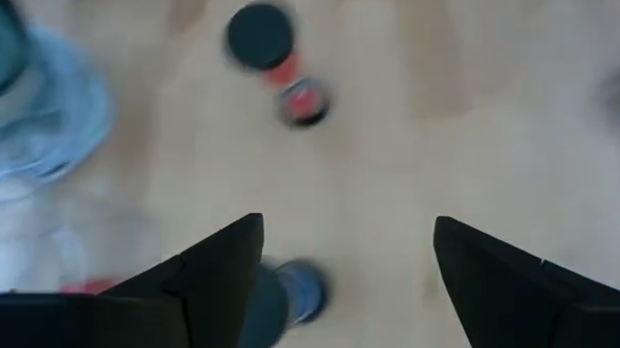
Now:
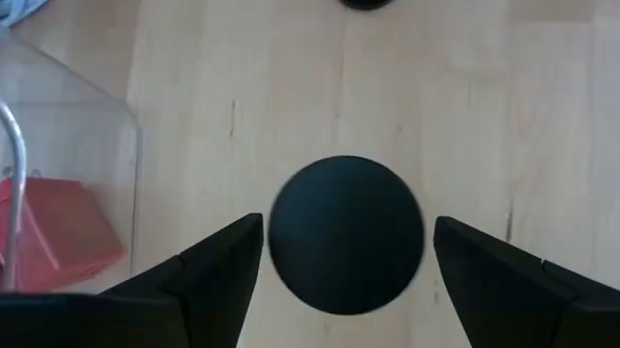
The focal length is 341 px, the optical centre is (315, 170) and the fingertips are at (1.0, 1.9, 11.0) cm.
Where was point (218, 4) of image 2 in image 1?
[206, 136]
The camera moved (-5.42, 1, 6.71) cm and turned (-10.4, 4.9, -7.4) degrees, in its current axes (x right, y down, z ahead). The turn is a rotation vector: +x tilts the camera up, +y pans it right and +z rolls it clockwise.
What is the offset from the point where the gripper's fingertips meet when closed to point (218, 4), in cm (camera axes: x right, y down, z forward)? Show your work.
Same point in image 1: (206, 136)
Lens distortion: small
Corrected for the turn = (206, 136) rotated by (10.4, -4.9, 7.4) degrees = (178, 53)
Parallax in y = 53 - 4 = 49 px
Pixels from centre = 53 - 170 = -117 px
Depth = (focal length * move down - pixels from centre * move ahead) / parallax = (341 * 1 - (-117) * 6.71) / 49 = (341 - (-785.07)) / 49 = 1126.07 / 49 = 23.0 cm
Right of the camera = (x - centre x) * depth / focal length = (218 - 315) * 23.0 / 341 = -6.5 cm
Down from the camera = (y - centre y) * depth / focal length = (4 - 170) * 23.0 / 341 = -11.2 cm
From the fingertips = (right, down, depth) - fingertips = (-6.5, -11.2, 23.0) - (1.0, 1.9, 11.0) = (-7.5, -13.1, 12.0) cm
Between the fingers? no
